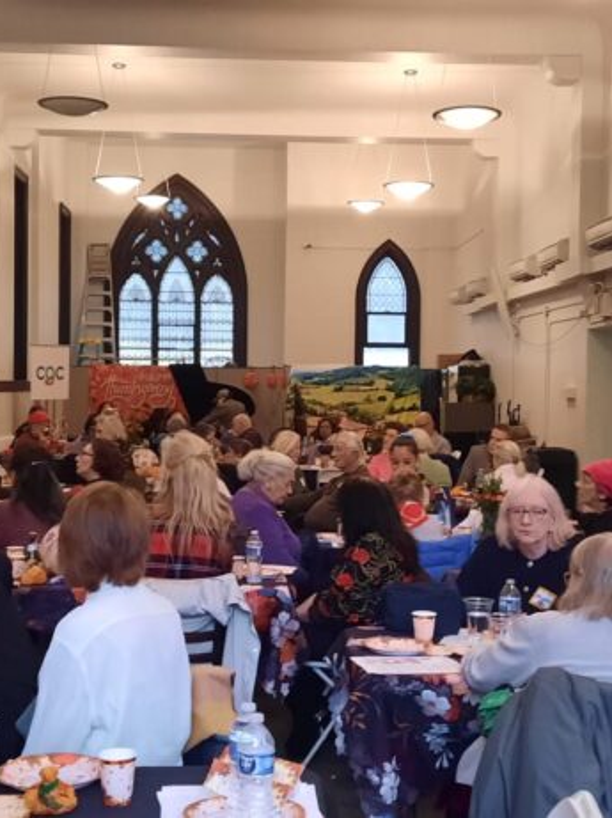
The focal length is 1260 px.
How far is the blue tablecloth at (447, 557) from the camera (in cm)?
632.0
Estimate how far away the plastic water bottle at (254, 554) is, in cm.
566.0
